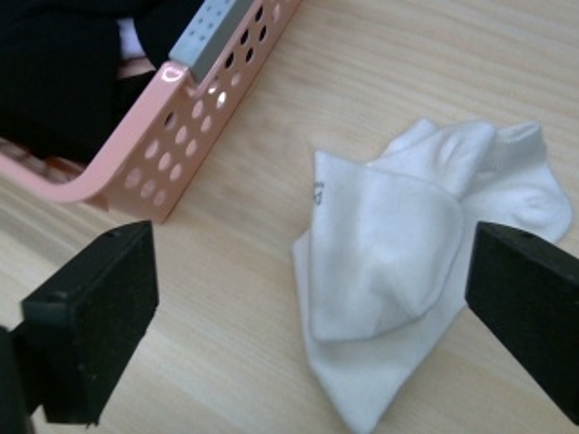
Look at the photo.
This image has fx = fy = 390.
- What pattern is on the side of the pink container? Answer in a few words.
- Rows of small holes.
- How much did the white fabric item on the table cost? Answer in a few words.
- Can't tell from the photo.
- Which object has the greater depth, the spot at (x=94, y=283) or the spot at (x=400, y=263)?
- the spot at (x=400, y=263)
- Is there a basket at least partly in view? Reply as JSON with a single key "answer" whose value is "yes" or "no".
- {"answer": "yes"}
- Measure the spot at (x=400, y=263) to the spot at (x=476, y=404), straight line.
- 8.1 cm
- the depth at the spot at (x=574, y=375)?
- 6.8 cm
